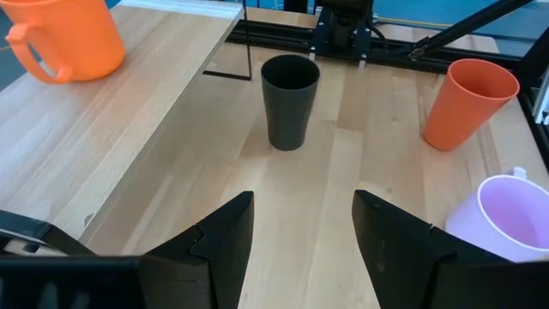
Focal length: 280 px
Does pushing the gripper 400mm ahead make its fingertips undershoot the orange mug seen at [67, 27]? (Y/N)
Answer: N.
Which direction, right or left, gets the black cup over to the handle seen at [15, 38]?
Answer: Left.
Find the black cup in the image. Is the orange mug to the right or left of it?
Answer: Left.
